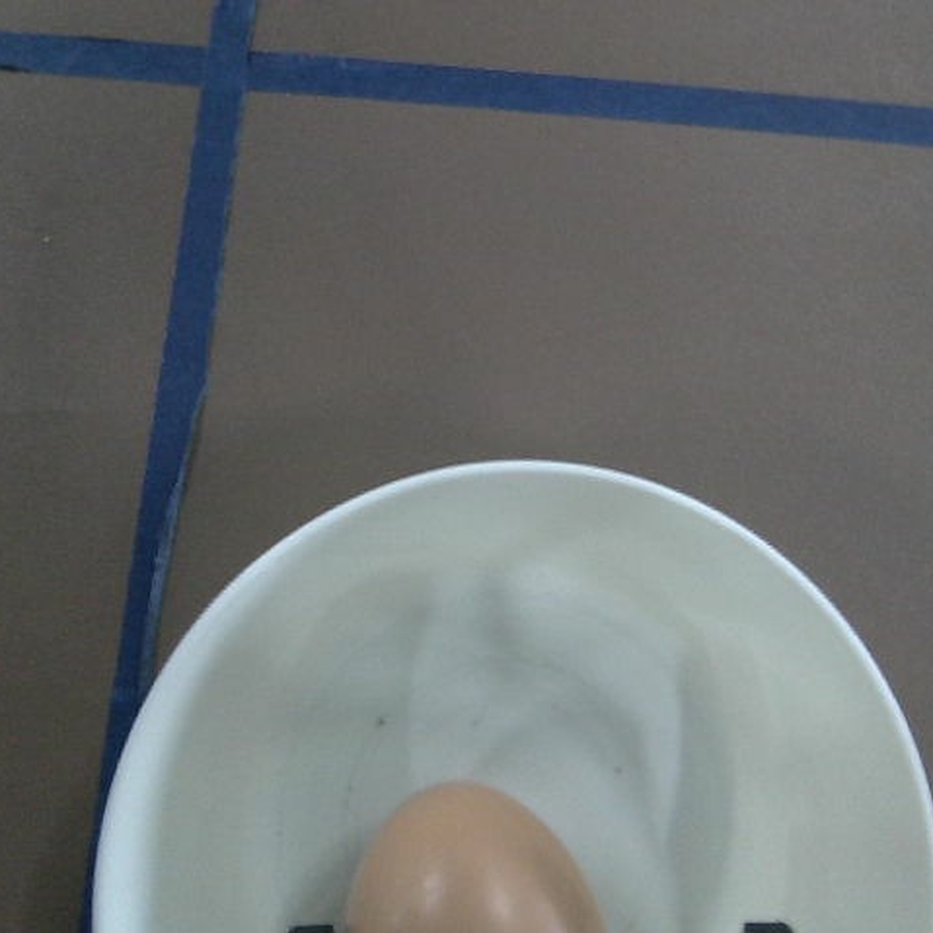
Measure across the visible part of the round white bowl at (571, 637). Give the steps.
Physical span ≈ 12.5 cm
Opposite edges: (149, 698), (893, 698)
Span in pixels = 893 − 149 = 744 px
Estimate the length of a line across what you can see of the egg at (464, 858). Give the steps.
Physical span ≈ 3.9 cm
Opposite edges: (363, 858), (571, 858)
Span in pixels = 571 − 363 = 208 px
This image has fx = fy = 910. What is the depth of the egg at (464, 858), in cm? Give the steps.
Distance from the camera = focal length × physical span / span in pixels = 910 × 3.9 / 208 = 17.1 cm
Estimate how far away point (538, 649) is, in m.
0.18
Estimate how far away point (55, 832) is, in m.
0.17
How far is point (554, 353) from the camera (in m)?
0.19
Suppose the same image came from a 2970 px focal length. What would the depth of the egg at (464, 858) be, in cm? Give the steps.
Distance from the camera = focal length × physical span / span in pixels = 2970 × 3.9 / 208 = 55.7 cm
